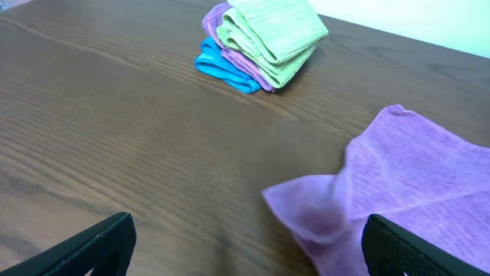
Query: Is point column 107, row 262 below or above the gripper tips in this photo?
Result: below
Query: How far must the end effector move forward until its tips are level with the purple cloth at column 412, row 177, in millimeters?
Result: 147 millimetres
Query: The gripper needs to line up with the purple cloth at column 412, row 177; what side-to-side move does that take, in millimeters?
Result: 176 millimetres right
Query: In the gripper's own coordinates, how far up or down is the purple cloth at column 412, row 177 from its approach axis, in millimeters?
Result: 80 millimetres down
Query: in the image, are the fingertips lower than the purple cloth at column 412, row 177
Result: yes
